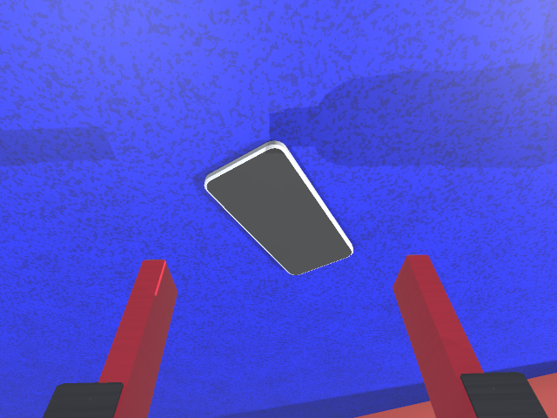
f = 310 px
[request] Between the phone at (279, 208) and the spot at (348, 336), what's the distance? Report lengths in inches.
[reply] Approximately 10.9 in.
[request] How far does the spot at (475, 340) sit from the spot at (239, 293)? Report lengths in inches.
[reply] Approximately 14.4 in.
[request] how far away is the spot at (252, 344) from the camera in this shot
Report lengths in inches.
[reply] Approximately 17.6 in.
